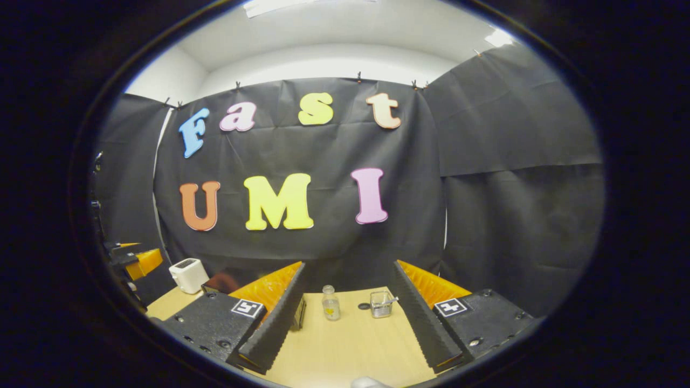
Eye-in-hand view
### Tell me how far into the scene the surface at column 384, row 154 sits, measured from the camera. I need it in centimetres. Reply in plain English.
The surface at column 384, row 154 has a depth from the camera of 77.8 cm.

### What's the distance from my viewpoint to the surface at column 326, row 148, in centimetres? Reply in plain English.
The image puts the surface at column 326, row 148 at a depth of 76.5 cm.

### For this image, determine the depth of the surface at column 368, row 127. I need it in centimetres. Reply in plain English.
The distance from the camera to the surface at column 368, row 127 is 77.3 cm.

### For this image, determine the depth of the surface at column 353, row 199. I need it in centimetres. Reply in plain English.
The distance from the camera to the surface at column 353, row 199 is 77.1 cm.

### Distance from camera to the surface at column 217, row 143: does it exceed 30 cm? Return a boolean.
true

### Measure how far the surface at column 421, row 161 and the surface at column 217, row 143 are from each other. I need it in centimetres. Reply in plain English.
A straight line from the surface at column 421, row 161 to the surface at column 217, row 143 would be 106.7 cm long.

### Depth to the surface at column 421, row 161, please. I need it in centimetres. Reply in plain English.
The surface at column 421, row 161 is at a depth of 79.4 cm.

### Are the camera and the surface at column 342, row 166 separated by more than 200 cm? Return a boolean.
false

